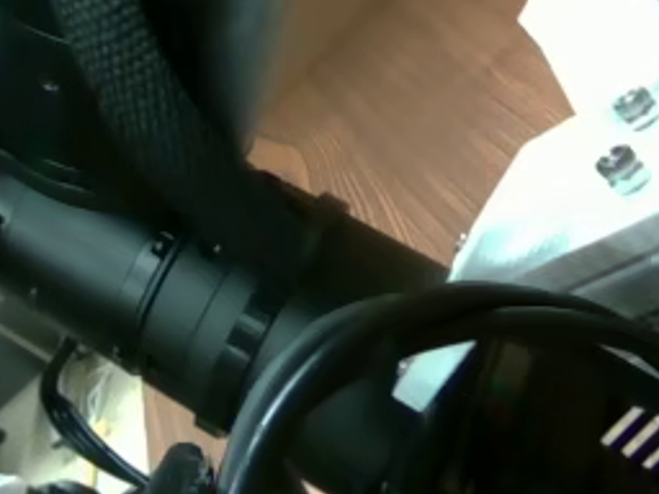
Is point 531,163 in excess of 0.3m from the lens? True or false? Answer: false
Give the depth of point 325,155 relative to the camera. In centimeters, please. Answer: Its depth is about 79.6cm.
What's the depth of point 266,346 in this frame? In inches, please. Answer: Approximately 6.5in.
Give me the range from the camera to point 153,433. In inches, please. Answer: It's 28.3in away.
